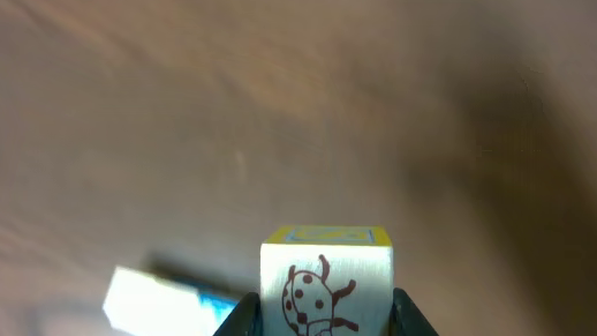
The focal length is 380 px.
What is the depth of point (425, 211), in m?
0.303
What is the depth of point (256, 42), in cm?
32.8
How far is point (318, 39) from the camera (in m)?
0.330
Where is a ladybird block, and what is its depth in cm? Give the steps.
Location: (325, 310)
Opposite edges: (260, 300), (391, 304)
Span in pixels = sqrt((391 - 260)**2 + (304 - 300)**2) = 131 px
Physical span ~ 3.0 cm
Depth = focal length * physical span / span in pixels = 380 * 3.0 / 131 = 8.7 cm
